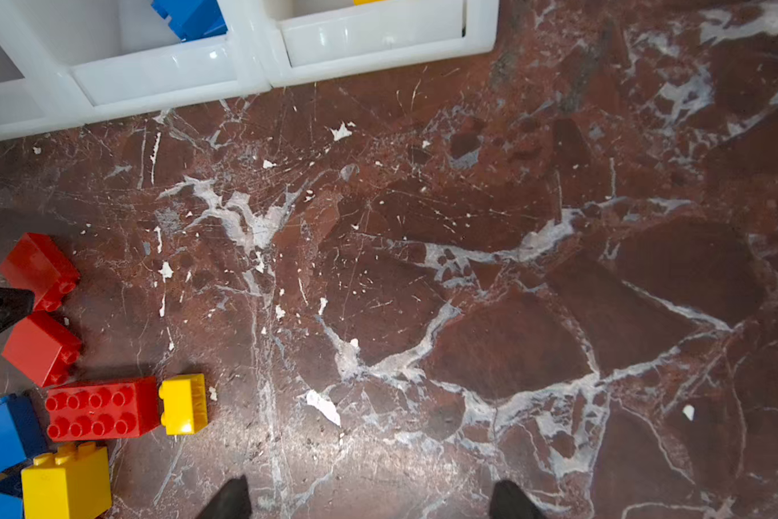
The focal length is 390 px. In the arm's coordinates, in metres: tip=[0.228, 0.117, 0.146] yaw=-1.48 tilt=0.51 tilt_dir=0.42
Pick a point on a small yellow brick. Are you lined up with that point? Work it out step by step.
Small yellow brick: at (182, 396)
Going straight down, the gripper lands at: (404, 368)
Gap right in the picture: about -0.135 m
Gap up in the picture: about -0.017 m
Picture right, in the arm's axes = (cos(yaw), sin(yaw)) = (cos(-1.48), sin(-1.48)) = (0.091, -0.996)
Picture up, in the arm's axes = (-sin(yaw), cos(yaw)) = (0.996, 0.091)
Move = gap right * picture right + gap up * picture up = -0.135 * (0.091, -0.996) + (-0.017) * (0.996, 0.091) = (-0.029, 0.133) m
Target = tip + move = (0.228, 0.117) + (-0.029, 0.133) = (0.199, 0.250) m
Distance to move = sqrt((-0.029)^2 + 0.133^2) = 0.136 m
Lined up (within 0.02 m)? 0.136 >= 0.02, so no
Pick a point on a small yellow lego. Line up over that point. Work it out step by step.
Small yellow lego: at (64, 482)
Going straight down, the gripper lands at: (404, 368)
Gap right in the picture: about -0.203 m
Gap up in the picture: about -0.064 m
Picture right, in the arm's axes = (cos(yaw), sin(yaw)) = (cos(-1.48), sin(-1.48)) = (0.091, -0.996)
Picture up, in the arm's axes = (-sin(yaw), cos(yaw)) = (0.996, 0.091)
Move = gap right * picture right + gap up * picture up = -0.203 * (0.091, -0.996) + (-0.064) * (0.996, 0.091) = (-0.082, 0.196) m
Target = tip + move = (0.228, 0.117) + (-0.082, 0.196) = (0.146, 0.313) m
Distance to move = sqrt((-0.082)^2 + 0.196^2) = 0.212 m
Lined up before the move (within 0.02 m)? 0.212 >= 0.02, so no
